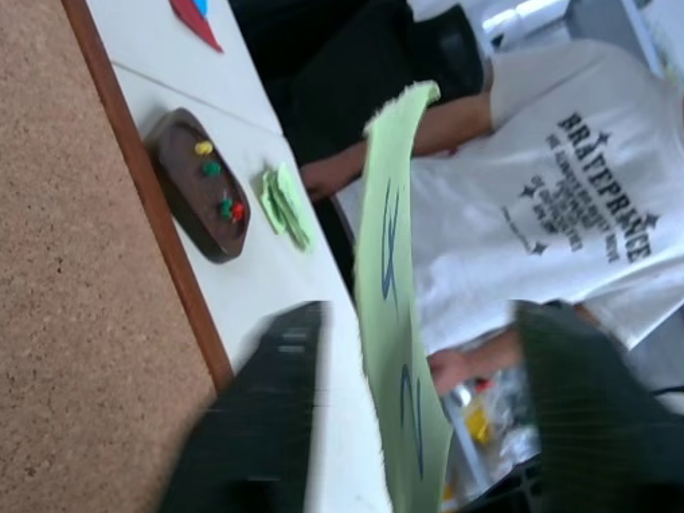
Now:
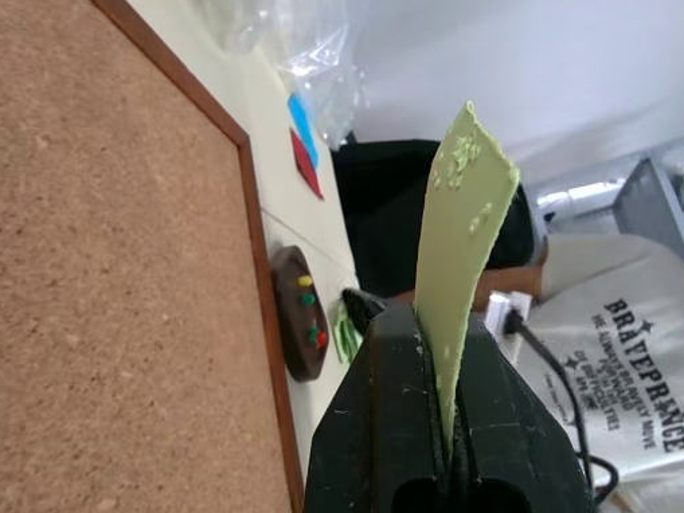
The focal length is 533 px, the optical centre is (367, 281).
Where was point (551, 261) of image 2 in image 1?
[499, 84]
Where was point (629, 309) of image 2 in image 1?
[584, 122]
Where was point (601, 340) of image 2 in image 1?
[557, 161]
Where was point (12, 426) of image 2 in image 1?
out of view
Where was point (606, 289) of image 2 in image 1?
[559, 105]
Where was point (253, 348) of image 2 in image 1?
[130, 235]
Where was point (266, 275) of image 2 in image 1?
[137, 147]
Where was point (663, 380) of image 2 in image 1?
[622, 192]
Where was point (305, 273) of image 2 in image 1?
[203, 139]
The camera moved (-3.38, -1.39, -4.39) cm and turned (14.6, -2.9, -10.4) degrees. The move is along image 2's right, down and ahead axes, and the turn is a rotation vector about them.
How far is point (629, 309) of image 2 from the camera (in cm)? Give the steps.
In image 1: (584, 122)
Lens distortion: small
Corrected for the turn = (584, 122) rotated by (-14.6, 2.9, 10.4) degrees = (621, 303)
Shift in x = 621 - 629 = -8 px, too small to triangulate
Estimated depth ≈ 94.2 cm
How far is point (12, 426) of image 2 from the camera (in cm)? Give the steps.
In image 1: out of view, so can't triangulate
Estimated depth ≈ 13.3 cm
